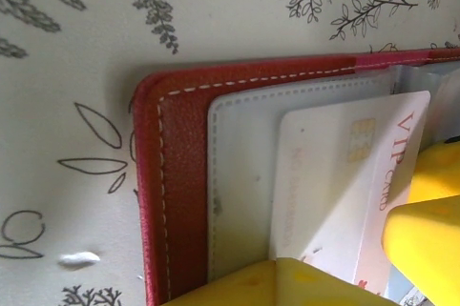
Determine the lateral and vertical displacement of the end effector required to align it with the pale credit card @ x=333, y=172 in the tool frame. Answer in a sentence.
The in-plane displacement from the gripper axis to the pale credit card @ x=333, y=172 amounts to 1.5cm right and 2.3cm up.
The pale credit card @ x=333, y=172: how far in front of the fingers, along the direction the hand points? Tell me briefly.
1.4cm from the fingertips.
